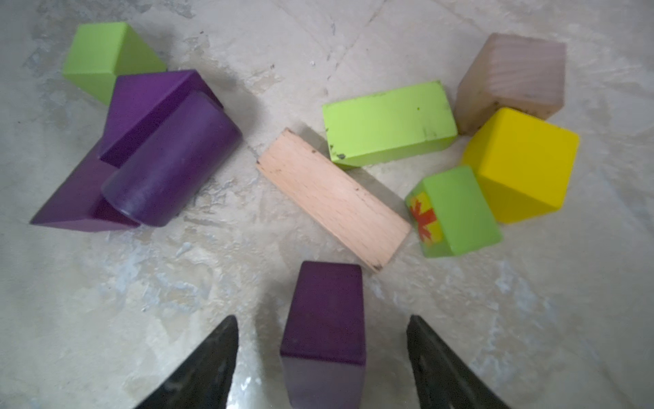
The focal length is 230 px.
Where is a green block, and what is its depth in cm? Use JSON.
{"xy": [102, 53], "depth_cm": 11.6}
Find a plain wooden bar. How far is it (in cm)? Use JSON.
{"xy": [332, 197], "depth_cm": 10.5}
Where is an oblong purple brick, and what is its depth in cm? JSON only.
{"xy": [323, 339], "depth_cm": 8.1}
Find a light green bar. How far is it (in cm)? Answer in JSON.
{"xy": [387, 123], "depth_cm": 11.0}
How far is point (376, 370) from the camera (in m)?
0.10
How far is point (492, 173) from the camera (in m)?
0.09
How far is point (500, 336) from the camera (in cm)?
9.9
